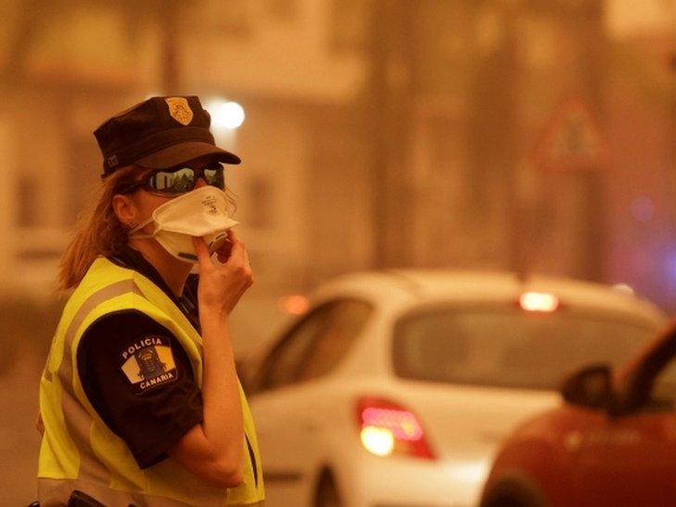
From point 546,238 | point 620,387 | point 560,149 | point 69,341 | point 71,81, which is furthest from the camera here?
point 546,238

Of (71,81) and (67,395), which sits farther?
(71,81)

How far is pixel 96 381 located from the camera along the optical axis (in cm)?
345

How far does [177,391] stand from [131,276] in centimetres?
27

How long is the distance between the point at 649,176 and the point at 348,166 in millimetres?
12836

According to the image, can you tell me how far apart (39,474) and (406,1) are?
41005 millimetres

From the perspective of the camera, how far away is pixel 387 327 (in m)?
8.88

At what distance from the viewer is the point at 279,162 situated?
5359 centimetres

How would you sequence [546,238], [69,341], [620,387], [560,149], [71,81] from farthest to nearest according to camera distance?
[546,238] > [71,81] > [560,149] > [620,387] > [69,341]

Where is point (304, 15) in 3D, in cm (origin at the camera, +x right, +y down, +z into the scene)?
(-87, -616, 5215)

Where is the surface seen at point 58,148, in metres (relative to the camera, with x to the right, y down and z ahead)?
(-6.53, -2.46, 47.11)

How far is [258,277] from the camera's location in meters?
47.9

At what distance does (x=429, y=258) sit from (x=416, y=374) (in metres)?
48.2

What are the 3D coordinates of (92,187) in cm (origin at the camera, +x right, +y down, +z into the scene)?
(-48, -13, 391)

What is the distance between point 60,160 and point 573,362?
129 feet

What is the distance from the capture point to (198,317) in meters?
3.70

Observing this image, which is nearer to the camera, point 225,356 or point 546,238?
point 225,356

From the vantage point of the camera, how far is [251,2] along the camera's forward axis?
2003 inches

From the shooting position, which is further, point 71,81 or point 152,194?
point 71,81

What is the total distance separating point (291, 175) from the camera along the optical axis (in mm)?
54154

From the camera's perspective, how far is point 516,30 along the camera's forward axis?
1697 inches

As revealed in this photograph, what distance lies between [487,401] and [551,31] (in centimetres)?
3940

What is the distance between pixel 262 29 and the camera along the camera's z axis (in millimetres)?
50996
